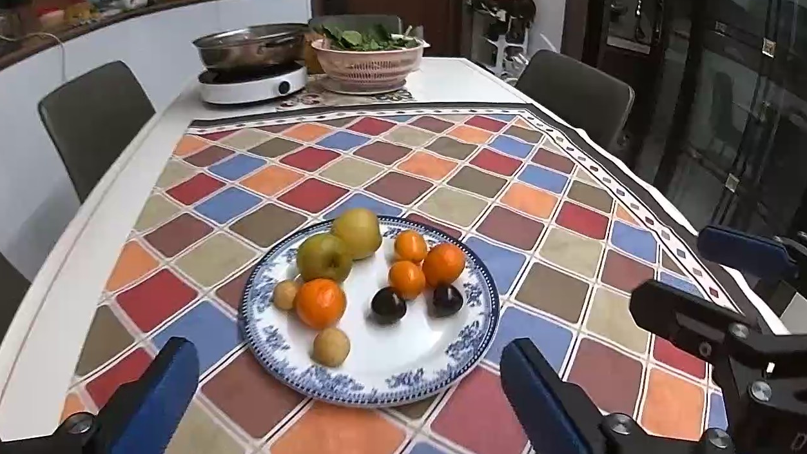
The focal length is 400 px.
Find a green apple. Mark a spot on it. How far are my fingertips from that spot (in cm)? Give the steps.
Where the fingertips would meet: at (348, 336), depth ≈ 13.1 cm
Green apple: at (323, 257), depth ≈ 33.0 cm
Forward = object depth − fingertip depth = 33.0 − 13.1 = 19.9 cm
Right of the fingertips ≈ -2.1 cm
Down from the fingertips ≈ -1.4 cm
Total distance = √(forward² + right² + down²) = √(19.9² + (-2.1)² + (-1.4)²) = 20.1 cm
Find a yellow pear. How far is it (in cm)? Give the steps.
Pixel: (356, 233)
Opposite edges: (344, 212), (375, 250)
Size in the image = √((375 − 344)² + (250 − 212)²) = 49 px
Physical size ≈ 4.6 cm
Distance from the camera = focal length × physical size ÷ size in the image = 400 × 4.6 ÷ 49 = 37.6 cm
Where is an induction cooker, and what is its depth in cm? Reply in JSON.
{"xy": [251, 88], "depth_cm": 74.8}
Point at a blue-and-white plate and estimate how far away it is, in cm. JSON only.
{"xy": [419, 378], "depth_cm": 26.5}
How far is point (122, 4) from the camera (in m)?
1.583
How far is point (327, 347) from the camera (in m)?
0.278
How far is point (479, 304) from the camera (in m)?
0.319
